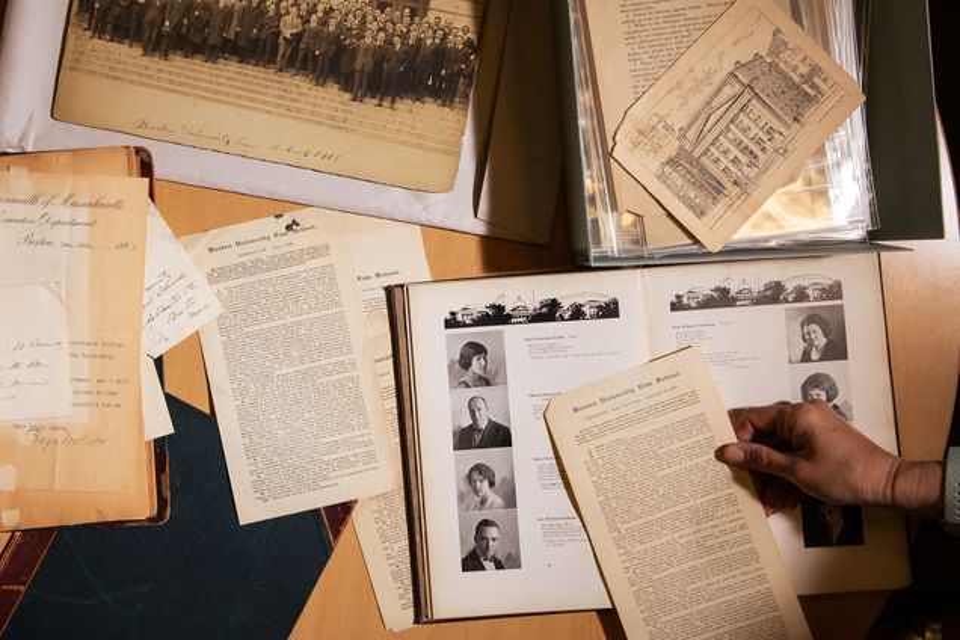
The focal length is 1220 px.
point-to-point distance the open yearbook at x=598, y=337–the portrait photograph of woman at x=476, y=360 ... 10.2 cm.
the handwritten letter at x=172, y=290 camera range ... 100.9 cm.
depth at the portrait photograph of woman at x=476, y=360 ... 100.6 cm.
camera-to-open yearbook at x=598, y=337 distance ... 100.3 cm.
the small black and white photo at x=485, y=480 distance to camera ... 100.5 cm.
